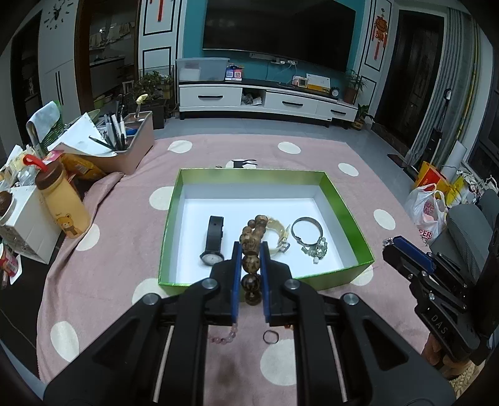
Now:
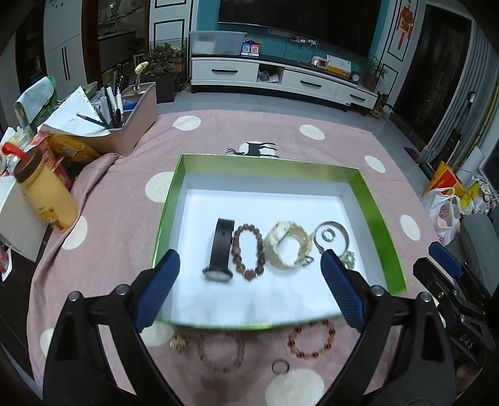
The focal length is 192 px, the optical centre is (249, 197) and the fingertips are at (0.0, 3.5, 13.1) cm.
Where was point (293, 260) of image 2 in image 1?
[273, 247]
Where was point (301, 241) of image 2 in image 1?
[279, 233]
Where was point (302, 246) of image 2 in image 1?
[280, 236]
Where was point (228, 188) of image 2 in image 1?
[218, 195]
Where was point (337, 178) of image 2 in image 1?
[307, 182]
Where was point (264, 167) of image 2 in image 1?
[247, 176]
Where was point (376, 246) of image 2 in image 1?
[347, 235]
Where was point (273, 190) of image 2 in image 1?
[255, 196]
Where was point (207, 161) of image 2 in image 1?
[201, 174]
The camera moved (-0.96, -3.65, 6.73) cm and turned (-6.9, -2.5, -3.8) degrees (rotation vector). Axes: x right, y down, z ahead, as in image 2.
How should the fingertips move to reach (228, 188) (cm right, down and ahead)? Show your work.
In image 1: (218, 195)
Lens distortion: small
Without the rotation = (218, 195) rotated by (6.9, 2.5, 3.8) degrees = (227, 170)
Parallax in y = 170 - 188 = -18 px
Pixels from centre = 170 - 197 = -27 px
Depth = (focal length × move down - pixels from centre × move ahead) / parallax = (192 × (-3.65) - (-27) × 6.73) / (-18) = (-700.8 - (-181.71)) / (-18) = -519.09 / (-18) = 28.8 cm
Right of the camera = (x - centre x) × depth / focal length = (228 - 249) × 28.8 / 192 = -3.2 cm
Down from the camera = (y - centre y) × depth / focal length = (188 - 197) × 28.8 / 192 = -1.3 cm
From the fingertips = (right, down, depth) - fingertips = (-3.2, -1.3, 28.8) - (0.0, 3.5, 13.1) = (-3.2, -4.8, 15.7) cm
Would closing now pinch that exact spot? no
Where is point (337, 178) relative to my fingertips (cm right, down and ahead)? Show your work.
In image 1: (307, 182)
Lens distortion: too large to triangulate
Depth by eye ≈ 28.9 cm
Right of the camera ≈ 14.3 cm
Down from the camera ≈ -3.2 cm
From the fingertips = (right, down, depth) - fingertips = (14.3, -3.2, 28.9) - (0.0, 3.5, 13.1) = (14.3, -6.7, 15.8) cm
Would closing now pinch that exact spot? no
